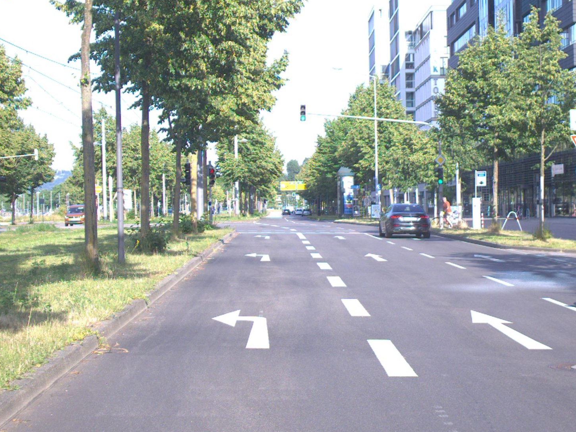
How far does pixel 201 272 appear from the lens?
27899mm

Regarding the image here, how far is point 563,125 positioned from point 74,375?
35534 mm

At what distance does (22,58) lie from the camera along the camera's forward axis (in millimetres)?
63613

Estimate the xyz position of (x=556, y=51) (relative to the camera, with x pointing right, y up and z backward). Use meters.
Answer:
(8.83, 5.38, -44.53)

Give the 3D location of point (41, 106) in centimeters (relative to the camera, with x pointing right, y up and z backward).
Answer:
(-1156, 509, -6346)

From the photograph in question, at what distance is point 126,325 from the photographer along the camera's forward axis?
15363 mm

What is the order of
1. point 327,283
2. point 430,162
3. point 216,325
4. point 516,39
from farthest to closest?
point 430,162
point 516,39
point 327,283
point 216,325

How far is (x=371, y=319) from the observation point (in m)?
17.2

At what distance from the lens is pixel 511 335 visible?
15.5 m

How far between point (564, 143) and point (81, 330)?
3311cm

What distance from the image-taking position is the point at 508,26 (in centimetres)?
5265

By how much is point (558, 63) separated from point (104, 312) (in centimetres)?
3011

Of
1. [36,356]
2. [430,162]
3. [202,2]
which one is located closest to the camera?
[36,356]

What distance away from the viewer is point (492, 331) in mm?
15929

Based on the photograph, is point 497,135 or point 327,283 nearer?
point 327,283

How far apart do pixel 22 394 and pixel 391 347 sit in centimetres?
537

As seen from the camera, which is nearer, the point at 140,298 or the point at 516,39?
the point at 140,298

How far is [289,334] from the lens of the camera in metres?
15.5

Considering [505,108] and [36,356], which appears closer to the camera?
[36,356]

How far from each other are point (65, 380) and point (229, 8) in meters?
13.2

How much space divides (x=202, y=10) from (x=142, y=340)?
977 centimetres

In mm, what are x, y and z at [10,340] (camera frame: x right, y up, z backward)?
(-2671, -1187, -13001)

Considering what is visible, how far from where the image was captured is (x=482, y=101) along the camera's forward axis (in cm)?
5342
